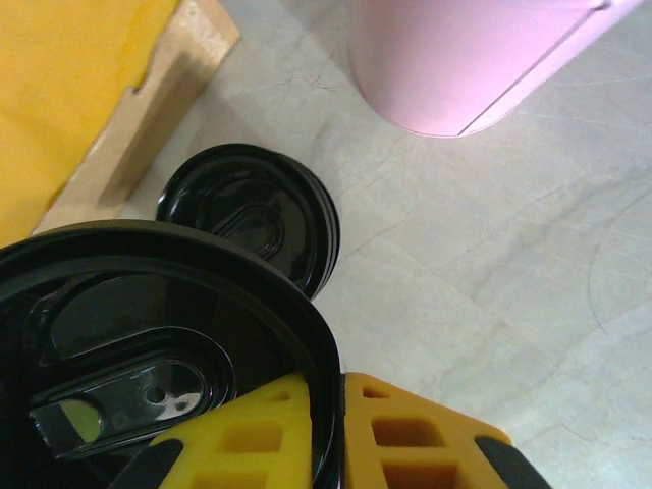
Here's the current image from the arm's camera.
Prompt: How far into the scene is the pink tumbler at (470, 61), counting from the camera? Give it in metres.
Response: Roughly 0.124 m

Prompt: What's the depth of the black plastic lid at (153, 336) in this frame? Give it in metres.
Response: Roughly 0.100 m

Prompt: How far does the pink tumbler at (470, 61) sit from the black plastic lid at (153, 336)? Give it in metres.
Response: Roughly 0.122 m

Prompt: I'd like to know which is nearer the camera: the surface at (259, 404) or the surface at (542, 450).
Response: The surface at (259, 404)

Prompt: Depth-wise, the surface at (578, 35) or the surface at (424, 403): which comes first?
Response: The surface at (424, 403)

Prompt: Which is further into the scene, the surface at (32, 304) or the surface at (263, 80)?
Response: The surface at (263, 80)

Prompt: what depth is the surface at (552, 195) at
Give it in metres.
Response: Roughly 0.218 m

Prompt: If you stretched a string from the surface at (263, 80) straight to the surface at (424, 403), how long would it be? Give it in metres.
Response: Roughly 0.208 m

